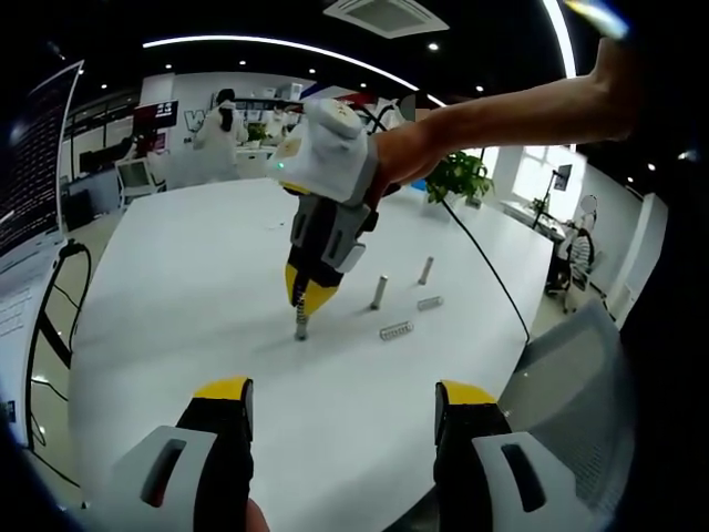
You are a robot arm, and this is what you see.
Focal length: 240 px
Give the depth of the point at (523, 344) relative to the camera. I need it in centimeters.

Around 33.2 cm.

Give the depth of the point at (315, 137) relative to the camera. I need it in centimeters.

Around 13.5 cm.

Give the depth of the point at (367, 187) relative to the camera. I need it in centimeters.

Around 18.1 cm.

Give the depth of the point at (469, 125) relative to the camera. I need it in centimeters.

Around 16.7 cm.

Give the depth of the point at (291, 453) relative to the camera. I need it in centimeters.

Around 16.4 cm.

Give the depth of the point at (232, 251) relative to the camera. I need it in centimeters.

Around 43.1 cm.

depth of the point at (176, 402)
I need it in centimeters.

Somewhere near 17.0 cm.

